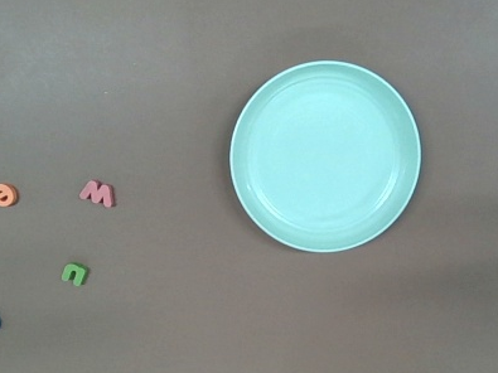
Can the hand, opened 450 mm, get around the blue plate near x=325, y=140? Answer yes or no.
yes
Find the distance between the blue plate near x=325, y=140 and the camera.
Roughly 52.5 cm from the viewpoint.
